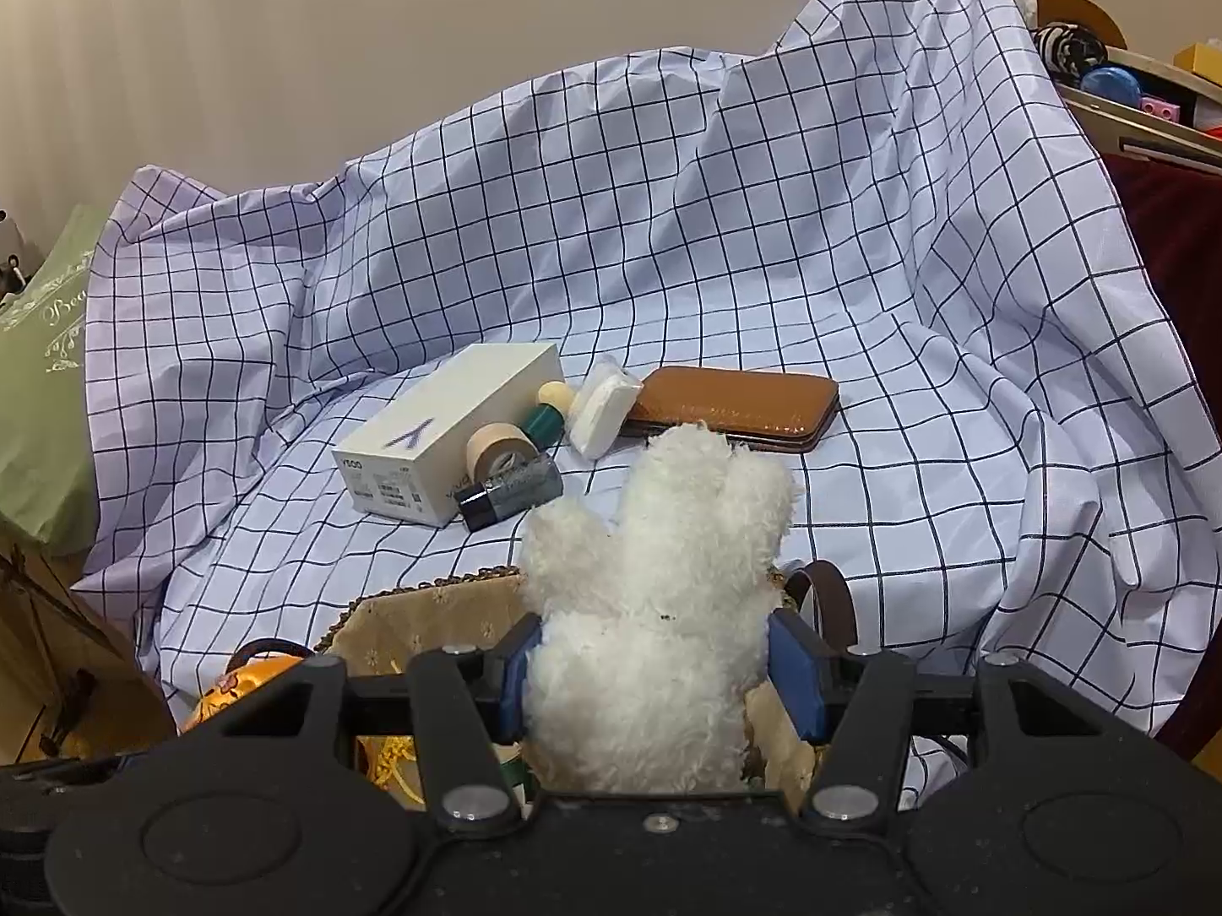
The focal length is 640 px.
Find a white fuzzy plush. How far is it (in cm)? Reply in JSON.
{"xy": [650, 653], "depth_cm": 11.4}
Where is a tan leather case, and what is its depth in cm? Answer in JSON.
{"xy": [782, 413], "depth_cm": 41.6}
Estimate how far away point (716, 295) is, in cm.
61.7
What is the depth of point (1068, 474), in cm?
29.2
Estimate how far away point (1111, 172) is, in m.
0.28
